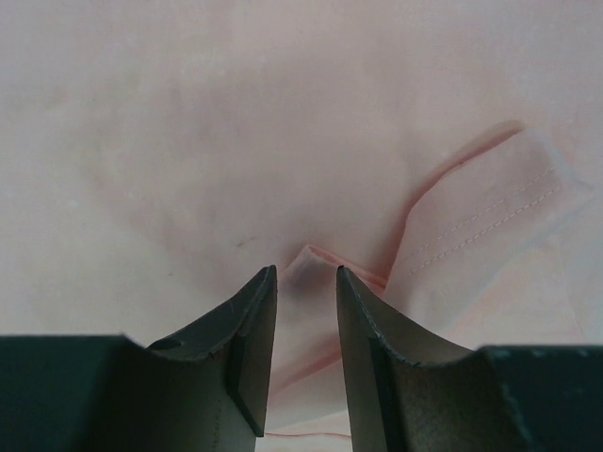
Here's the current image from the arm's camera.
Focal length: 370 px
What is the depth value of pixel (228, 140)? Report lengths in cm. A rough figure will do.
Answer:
15 cm
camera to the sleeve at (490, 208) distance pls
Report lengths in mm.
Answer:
159 mm
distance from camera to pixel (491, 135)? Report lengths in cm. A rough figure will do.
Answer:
15 cm
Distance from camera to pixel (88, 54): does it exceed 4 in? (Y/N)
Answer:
Y
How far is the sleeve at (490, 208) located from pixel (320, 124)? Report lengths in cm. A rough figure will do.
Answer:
8 cm
